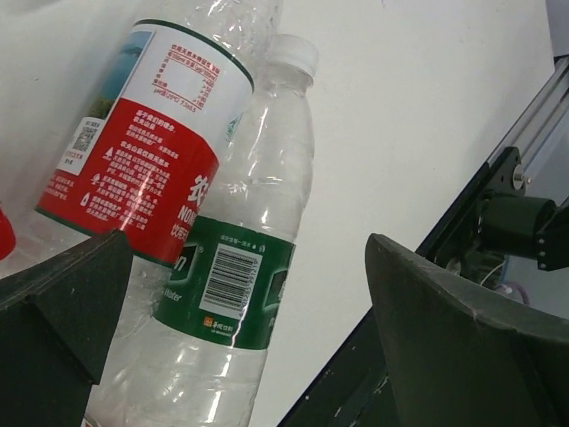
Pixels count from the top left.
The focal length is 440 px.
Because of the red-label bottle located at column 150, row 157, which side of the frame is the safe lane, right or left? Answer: right
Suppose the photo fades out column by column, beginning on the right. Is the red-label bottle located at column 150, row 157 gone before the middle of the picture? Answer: no
